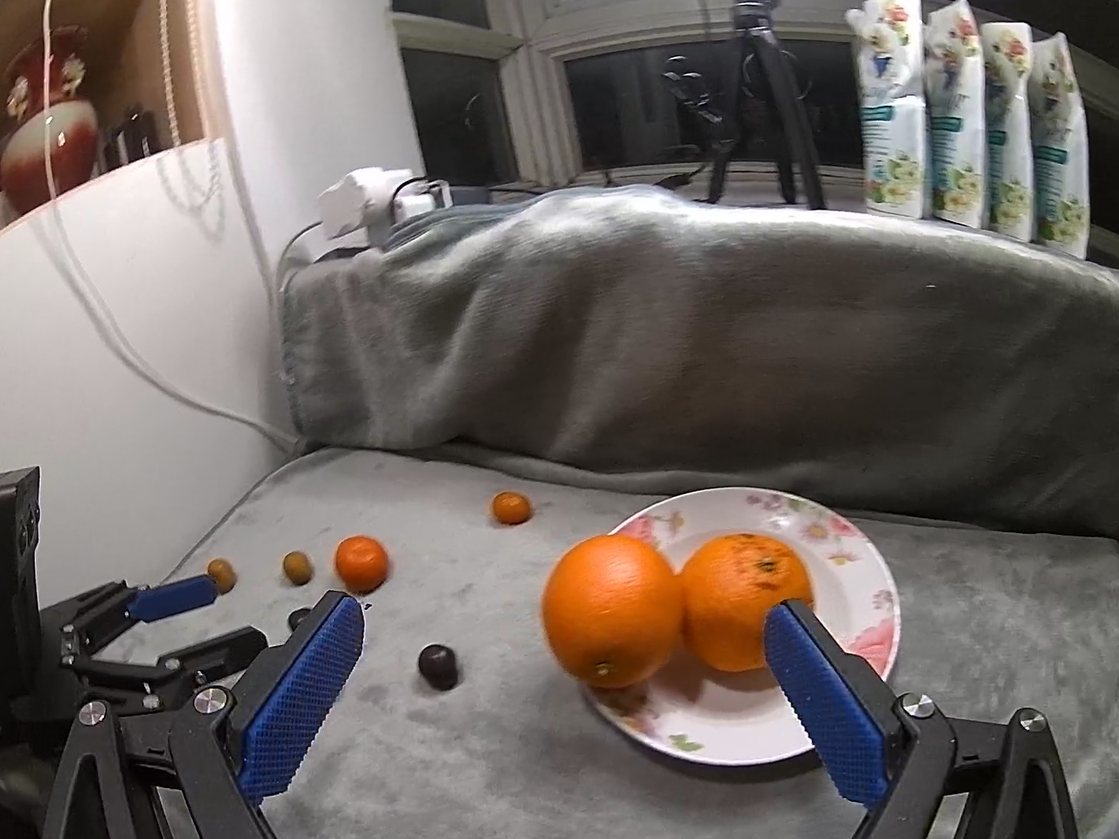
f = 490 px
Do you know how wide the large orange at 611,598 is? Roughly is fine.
Approximately 60 millimeters
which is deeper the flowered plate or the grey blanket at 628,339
The grey blanket
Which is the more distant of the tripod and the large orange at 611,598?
The tripod
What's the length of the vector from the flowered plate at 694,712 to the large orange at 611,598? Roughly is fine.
Approximately 83 millimeters
